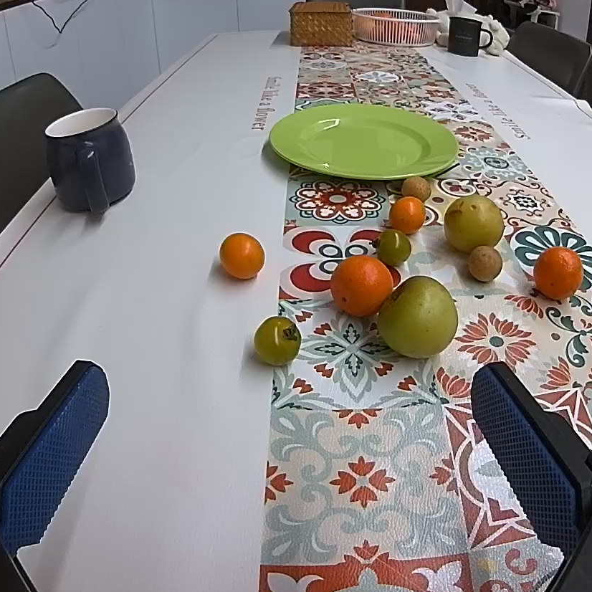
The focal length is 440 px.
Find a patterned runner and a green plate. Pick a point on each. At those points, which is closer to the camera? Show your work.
Patterned runner: at (403, 560), depth ≈ 16.1 cm
Green plate: at (356, 142), depth ≈ 51.8 cm
Compare the depths: 16.1 < 51.8
Closer: patterned runner
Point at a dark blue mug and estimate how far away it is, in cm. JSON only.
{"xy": [89, 148], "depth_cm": 37.3}
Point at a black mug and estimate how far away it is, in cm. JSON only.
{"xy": [464, 29], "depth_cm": 95.9}
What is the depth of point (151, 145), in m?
0.549
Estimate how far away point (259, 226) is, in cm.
38.7
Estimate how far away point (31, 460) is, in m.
0.067
